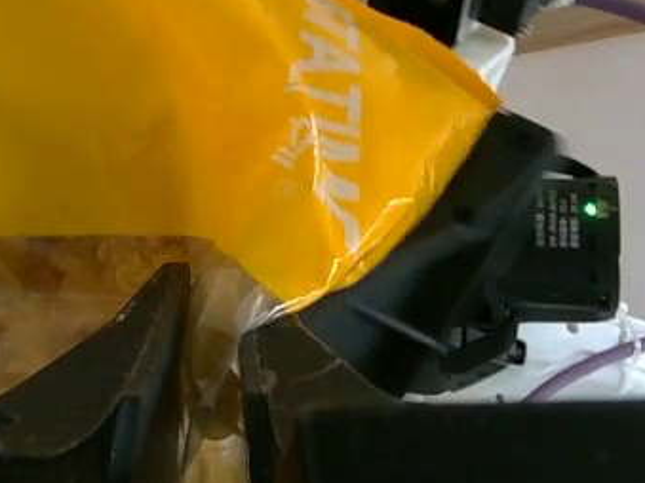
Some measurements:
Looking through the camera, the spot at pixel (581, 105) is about 85 cm away.
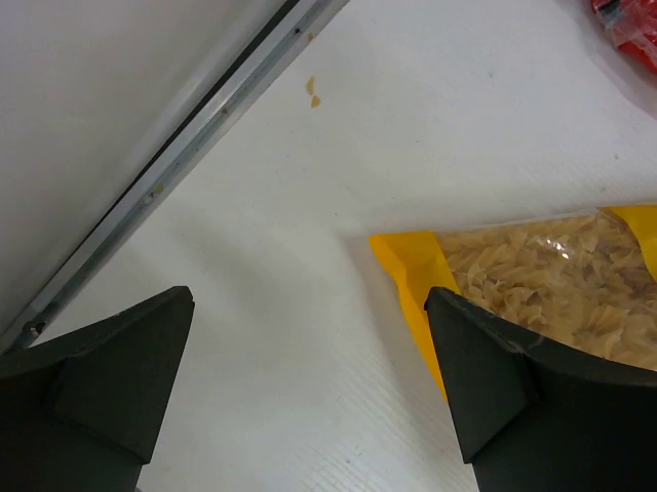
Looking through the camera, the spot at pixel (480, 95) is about 26 cm away.
